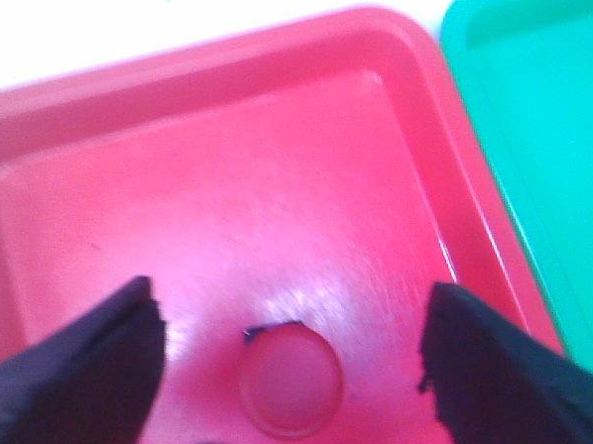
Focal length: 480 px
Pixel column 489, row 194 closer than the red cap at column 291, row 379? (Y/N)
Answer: N
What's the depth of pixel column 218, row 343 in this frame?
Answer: approx. 24.2 cm
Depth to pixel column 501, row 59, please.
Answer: approx. 28.8 cm
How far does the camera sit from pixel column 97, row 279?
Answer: approx. 24.4 cm
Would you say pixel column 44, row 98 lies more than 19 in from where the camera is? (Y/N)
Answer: N
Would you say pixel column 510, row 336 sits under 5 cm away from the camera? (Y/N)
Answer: N
